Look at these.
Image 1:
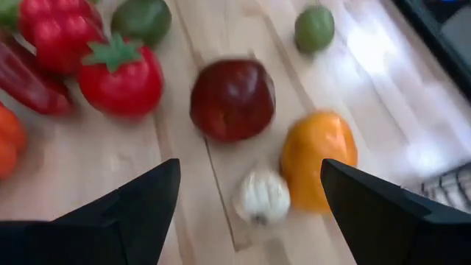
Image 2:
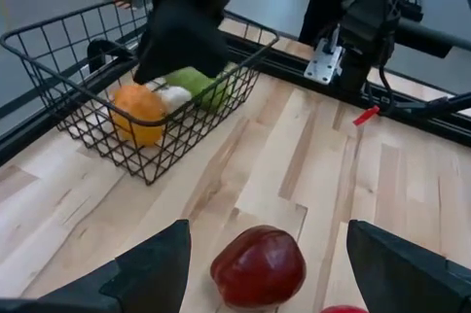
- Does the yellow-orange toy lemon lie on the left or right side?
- left
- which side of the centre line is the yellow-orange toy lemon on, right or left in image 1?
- right
